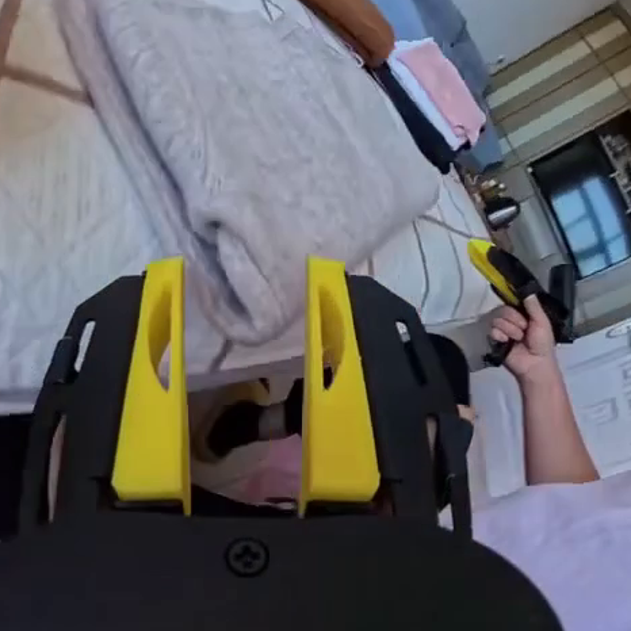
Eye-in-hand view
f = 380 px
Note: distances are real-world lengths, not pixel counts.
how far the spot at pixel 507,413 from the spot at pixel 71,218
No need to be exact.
108 inches.
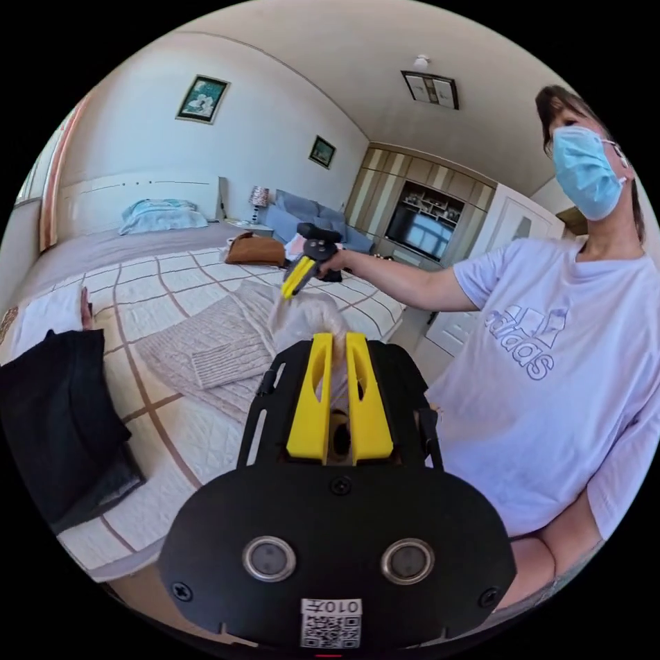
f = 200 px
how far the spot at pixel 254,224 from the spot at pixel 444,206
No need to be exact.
147 inches.
